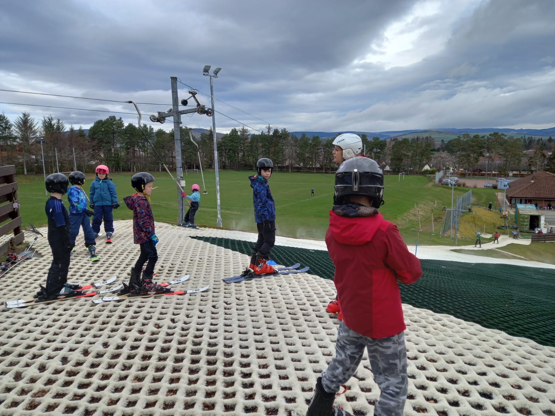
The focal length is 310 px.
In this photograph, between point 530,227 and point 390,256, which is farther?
point 530,227

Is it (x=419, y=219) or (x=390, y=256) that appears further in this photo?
(x=419, y=219)

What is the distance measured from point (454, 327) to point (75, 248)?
31.6ft

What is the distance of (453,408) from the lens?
3.01 m

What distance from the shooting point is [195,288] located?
20.5 feet

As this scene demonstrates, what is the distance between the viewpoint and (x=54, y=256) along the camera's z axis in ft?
18.3

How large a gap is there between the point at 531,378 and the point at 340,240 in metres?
3.05

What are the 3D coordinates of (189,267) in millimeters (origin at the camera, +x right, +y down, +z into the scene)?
(-2184, 1480, 7676)

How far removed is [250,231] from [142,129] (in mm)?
8008

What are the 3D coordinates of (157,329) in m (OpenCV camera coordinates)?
(-1.77, 1.78, 4.57)

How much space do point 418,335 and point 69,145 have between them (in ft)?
261

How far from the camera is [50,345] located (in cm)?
421

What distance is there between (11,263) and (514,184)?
6959cm

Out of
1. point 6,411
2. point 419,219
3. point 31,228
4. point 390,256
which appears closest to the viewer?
point 390,256

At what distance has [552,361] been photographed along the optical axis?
3.72 meters

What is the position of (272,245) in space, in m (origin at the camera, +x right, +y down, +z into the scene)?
(-0.12, 0.81, 6.71)

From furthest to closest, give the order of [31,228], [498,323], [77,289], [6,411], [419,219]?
[419,219]
[31,228]
[77,289]
[498,323]
[6,411]

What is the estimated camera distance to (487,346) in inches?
160

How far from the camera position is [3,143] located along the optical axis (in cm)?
6419

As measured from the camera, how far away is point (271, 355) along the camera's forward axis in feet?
12.9

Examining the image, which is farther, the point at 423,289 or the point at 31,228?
the point at 31,228

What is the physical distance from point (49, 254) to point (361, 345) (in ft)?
29.8

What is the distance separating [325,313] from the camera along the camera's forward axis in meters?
5.14
